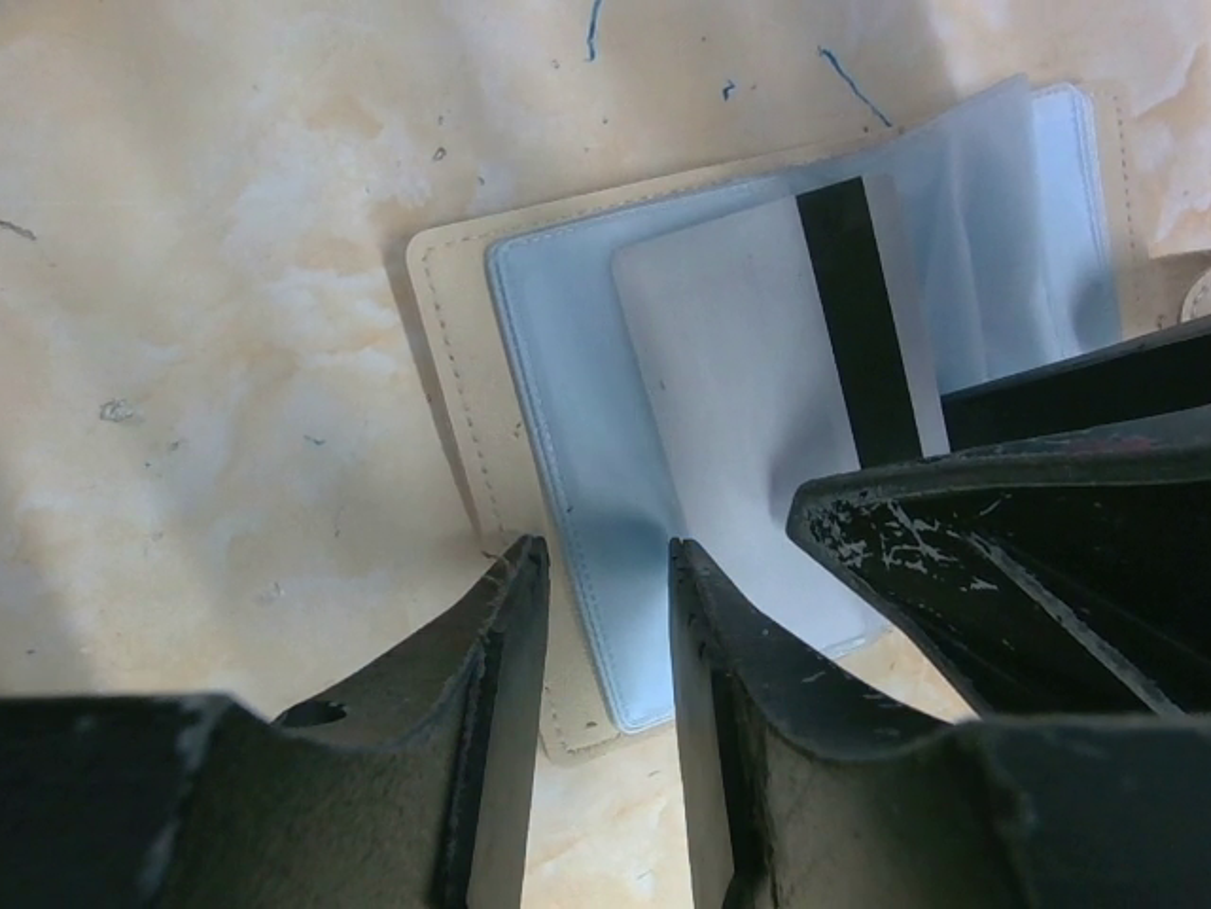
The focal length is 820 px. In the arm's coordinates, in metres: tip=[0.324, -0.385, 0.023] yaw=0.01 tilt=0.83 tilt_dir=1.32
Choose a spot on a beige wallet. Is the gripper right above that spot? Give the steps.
Beige wallet: at (1172, 288)
Going straight down, the gripper lands at: (593, 552)
Gap right in the picture ~ 0.143 m
Gap up in the picture ~ 0.055 m
Picture right, in the arm's axes = (cos(yaw), sin(yaw)) = (cos(0.01), sin(0.01)) = (1.000, 0.010)
Picture up, in the arm's axes = (-sin(yaw), cos(yaw)) = (-0.010, 1.000)
Move = gap right * picture right + gap up * picture up = 0.143 * (1.000, 0.010) + 0.055 * (-0.010, 1.000) = (0.142, 0.056) m
Target = tip + move = (0.324, -0.385) + (0.142, 0.056) = (0.466, -0.329) m
Length of the move = sqrt(0.142**2 + 0.056**2) = 0.153 m
Lined up (within 0.02 m)? 0.153 >= 0.02, so no
